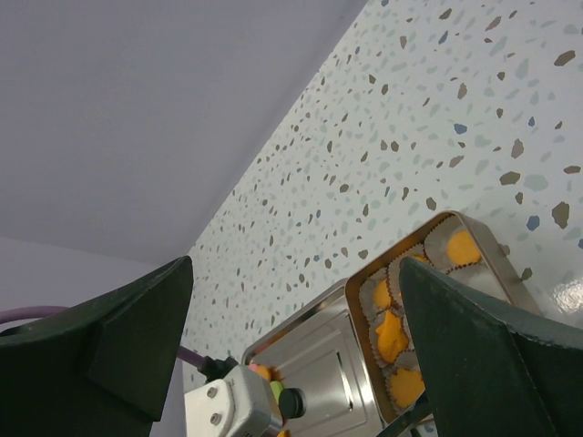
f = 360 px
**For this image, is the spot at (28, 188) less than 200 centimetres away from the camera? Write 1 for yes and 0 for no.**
1

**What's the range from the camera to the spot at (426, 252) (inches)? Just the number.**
16.9

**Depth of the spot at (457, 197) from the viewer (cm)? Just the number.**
43.9

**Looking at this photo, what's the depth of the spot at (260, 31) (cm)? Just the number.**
69.8

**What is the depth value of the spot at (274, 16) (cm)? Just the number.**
68.2

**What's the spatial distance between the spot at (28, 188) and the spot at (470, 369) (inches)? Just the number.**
40.7

